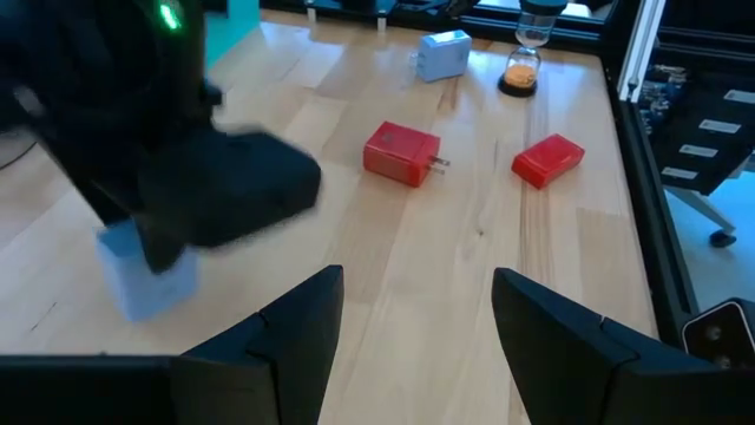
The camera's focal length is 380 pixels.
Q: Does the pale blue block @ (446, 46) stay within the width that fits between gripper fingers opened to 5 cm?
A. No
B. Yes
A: A
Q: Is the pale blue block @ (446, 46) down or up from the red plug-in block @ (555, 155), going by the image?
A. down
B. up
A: B
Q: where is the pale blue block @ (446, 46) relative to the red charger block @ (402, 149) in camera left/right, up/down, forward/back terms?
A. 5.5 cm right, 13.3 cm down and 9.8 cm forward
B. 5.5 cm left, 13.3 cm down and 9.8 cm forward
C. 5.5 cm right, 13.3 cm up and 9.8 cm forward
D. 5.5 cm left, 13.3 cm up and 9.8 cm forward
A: C
